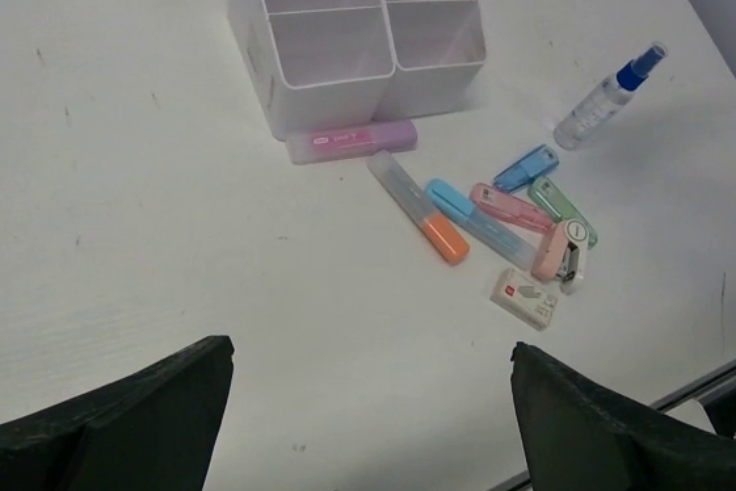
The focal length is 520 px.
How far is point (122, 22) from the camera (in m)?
0.42
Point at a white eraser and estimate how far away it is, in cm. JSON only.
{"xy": [528, 298], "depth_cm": 44.6}
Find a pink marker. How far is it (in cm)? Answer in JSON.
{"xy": [350, 141], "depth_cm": 44.0}
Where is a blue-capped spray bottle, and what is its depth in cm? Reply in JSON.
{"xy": [609, 95], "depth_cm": 47.2}
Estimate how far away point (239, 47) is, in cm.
45.0
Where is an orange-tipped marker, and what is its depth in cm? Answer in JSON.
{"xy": [423, 213], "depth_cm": 44.0}
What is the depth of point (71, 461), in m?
0.08
